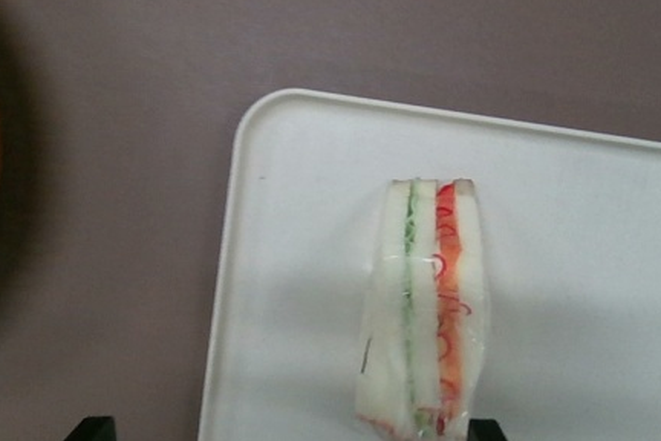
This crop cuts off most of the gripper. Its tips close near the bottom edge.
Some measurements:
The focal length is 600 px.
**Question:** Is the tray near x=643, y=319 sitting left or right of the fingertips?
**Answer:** Right, judging by the image.

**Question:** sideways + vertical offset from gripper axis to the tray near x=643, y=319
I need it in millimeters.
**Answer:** Go 189 millimeters to the right and 25 millimeters down.

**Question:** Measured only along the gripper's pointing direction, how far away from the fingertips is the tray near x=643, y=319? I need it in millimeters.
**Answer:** That'd be 176 millimeters.

